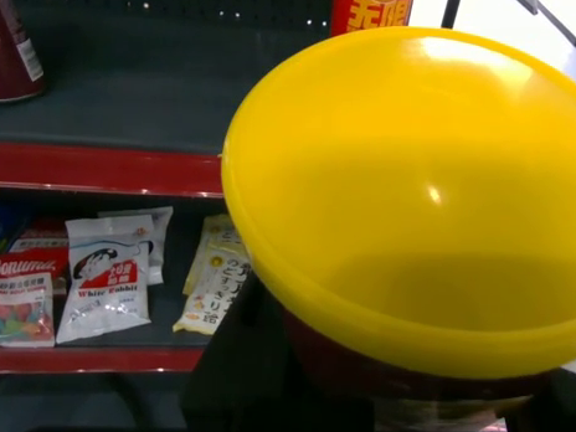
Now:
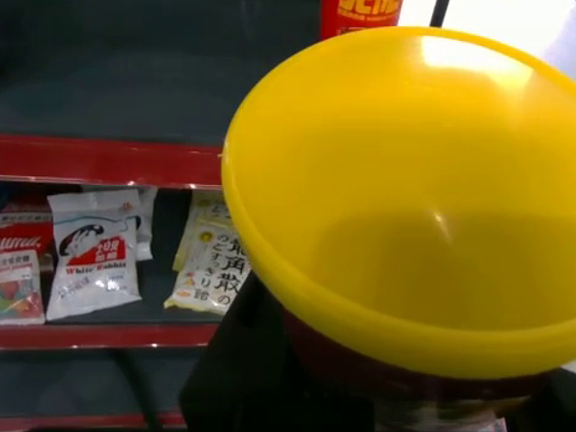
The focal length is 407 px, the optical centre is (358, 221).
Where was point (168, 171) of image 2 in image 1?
[179, 181]
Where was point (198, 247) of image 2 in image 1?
[208, 271]
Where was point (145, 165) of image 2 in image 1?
[158, 175]
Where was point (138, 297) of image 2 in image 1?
[147, 320]
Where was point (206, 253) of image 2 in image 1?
[216, 277]
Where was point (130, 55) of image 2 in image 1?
[153, 78]
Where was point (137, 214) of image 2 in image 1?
[149, 238]
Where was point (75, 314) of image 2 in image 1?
[84, 337]
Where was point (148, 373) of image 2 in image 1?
[152, 404]
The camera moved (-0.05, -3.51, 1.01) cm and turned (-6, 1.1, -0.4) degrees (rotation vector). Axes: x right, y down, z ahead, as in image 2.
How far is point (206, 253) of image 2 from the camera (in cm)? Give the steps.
Match in image 1: (216, 277)
Lens distortion: small
Corrected for the turn = (216, 277) rotated by (6, -1.1, 0.4) degrees = (208, 233)
Shift in y = 233 - 253 = -20 px
Pixels from centre = 233 - 221 = 12 px
Depth = (focal length * move down - pixels from centre * move ahead) / shift = (407 * (-3.51) - 12 * 1.01) / (-20) = (-1428.57 - 12.12) / (-20) = -1440.69 / (-20) = 72.0 cm
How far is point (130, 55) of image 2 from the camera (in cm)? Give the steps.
Match in image 1: (153, 78)
Lens distortion: small
Corrected for the turn = (153, 78) rotated by (6, -1.1, 0.4) degrees = (135, 25)
Shift in y = 25 - 55 = -30 px
Pixels from centre = 25 - 221 = -196 px
Depth = (focal length * move down - pixels from centre * move ahead) / shift = (407 * (-3.51) - (-196) * 1.01) / (-30) = (-1428.57 - (-197.96)) / (-30) = -1230.61 / (-30) = 41.0 cm
